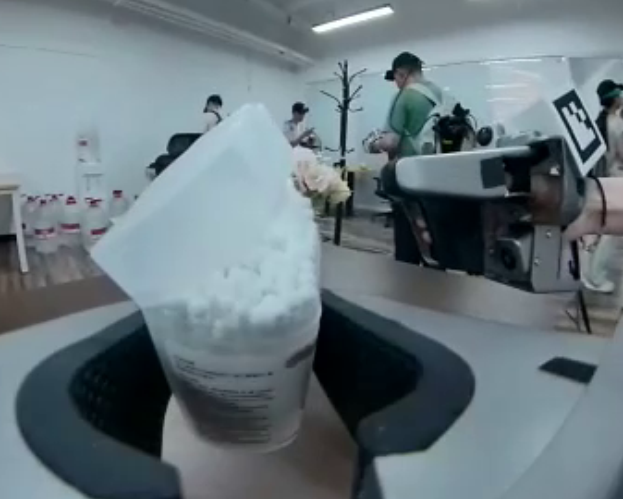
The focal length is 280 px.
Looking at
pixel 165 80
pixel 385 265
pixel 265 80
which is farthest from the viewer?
pixel 265 80

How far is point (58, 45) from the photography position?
1.517 m

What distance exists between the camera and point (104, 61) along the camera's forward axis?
197.4 cm

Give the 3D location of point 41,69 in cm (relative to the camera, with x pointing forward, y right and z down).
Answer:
(149.9, -258.9, -158.5)

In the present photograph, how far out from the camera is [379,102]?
4.187 m

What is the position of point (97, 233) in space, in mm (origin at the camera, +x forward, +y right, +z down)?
(2086, -1894, -26)

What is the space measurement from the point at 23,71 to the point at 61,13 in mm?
772

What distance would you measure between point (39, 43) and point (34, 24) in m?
0.214

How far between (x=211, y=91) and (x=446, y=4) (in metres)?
3.862

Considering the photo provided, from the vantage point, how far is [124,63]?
85.22 inches

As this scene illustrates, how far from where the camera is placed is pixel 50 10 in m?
1.281

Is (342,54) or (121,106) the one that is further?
(342,54)

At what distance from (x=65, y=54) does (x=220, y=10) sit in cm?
233.7

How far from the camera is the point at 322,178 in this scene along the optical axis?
0.494 meters

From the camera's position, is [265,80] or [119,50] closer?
[119,50]

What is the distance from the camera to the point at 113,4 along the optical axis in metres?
1.622

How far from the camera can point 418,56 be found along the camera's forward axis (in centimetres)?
365.9
